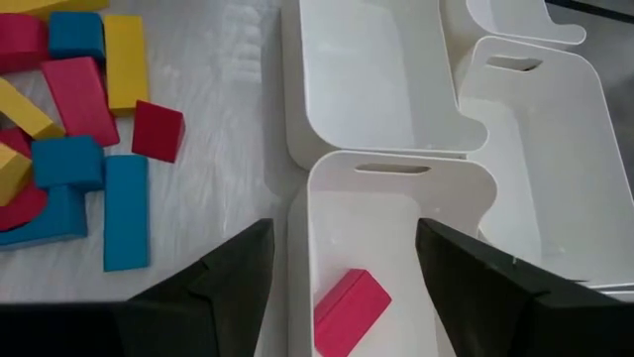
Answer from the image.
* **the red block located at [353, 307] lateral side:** Right.
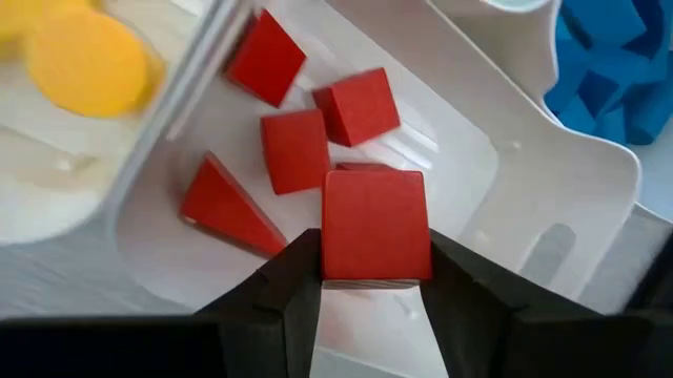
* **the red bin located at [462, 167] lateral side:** Right.
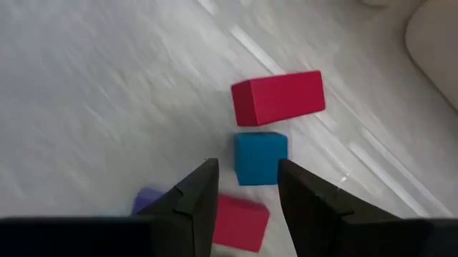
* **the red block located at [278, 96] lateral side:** Right.
